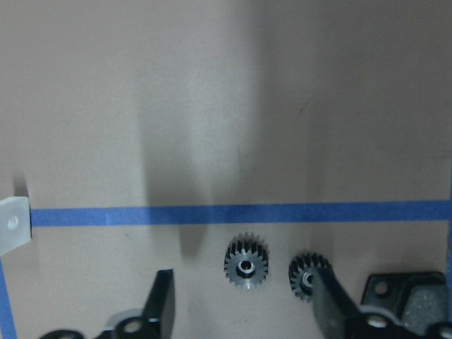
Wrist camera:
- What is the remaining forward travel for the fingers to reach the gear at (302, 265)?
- 10 millimetres
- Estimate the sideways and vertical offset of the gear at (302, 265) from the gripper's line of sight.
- 30 millimetres to the right, then 6 millimetres up
